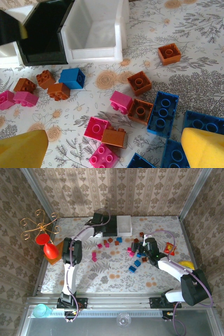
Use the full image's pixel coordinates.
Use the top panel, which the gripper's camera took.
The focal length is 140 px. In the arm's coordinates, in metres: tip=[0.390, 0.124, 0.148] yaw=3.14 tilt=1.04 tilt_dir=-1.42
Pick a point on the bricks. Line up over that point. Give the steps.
Bricks: pixel (120, 101)
Going straight down, the gripper lands at: (133, 151)
Gap right in the image ≈ -0.013 m
Gap up in the image ≈ 0.073 m
Image right, in the arm's axes = (cos(yaw), sin(yaw)) = (cos(3.14), sin(3.14)) = (-1.000, 0.002)
Image up, in the arm's axes = (-sin(yaw), cos(yaw)) = (-0.002, -1.000)
Move = gap right × image right + gap up × image up = -0.013 × (-1.000, 0.002) + 0.073 × (-0.002, -1.000) = (0.013, -0.073) m
New position = tip + move = (0.390, 0.124) + (0.013, -0.073) = (0.403, 0.051) m
Distance to move = √(0.013² + (-0.073)²) = 0.074 m
Lined up before the move (within 0.02 m)? 0.074 ≥ 0.02, so no
